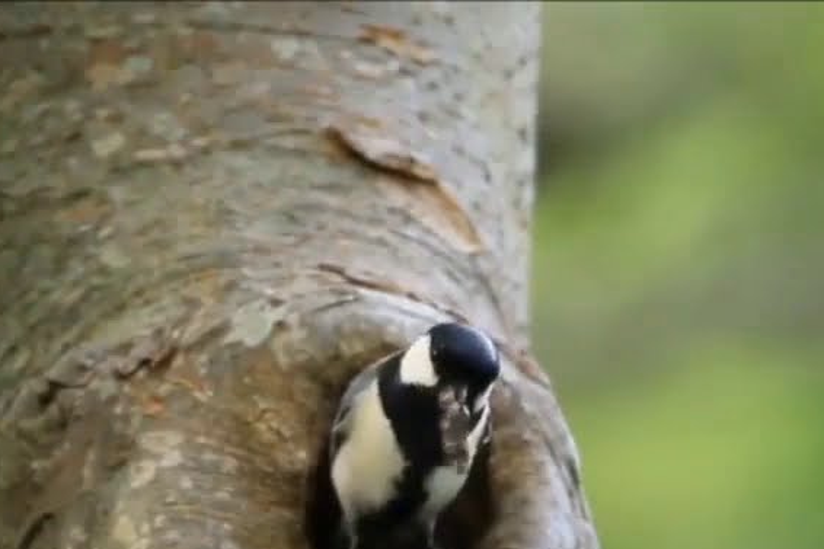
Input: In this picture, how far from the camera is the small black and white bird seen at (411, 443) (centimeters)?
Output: Roughly 122.9 centimeters
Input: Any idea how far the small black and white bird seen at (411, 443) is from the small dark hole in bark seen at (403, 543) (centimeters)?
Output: Roughly 4.5 centimeters
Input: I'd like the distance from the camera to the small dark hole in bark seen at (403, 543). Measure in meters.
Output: Roughly 1.262 meters
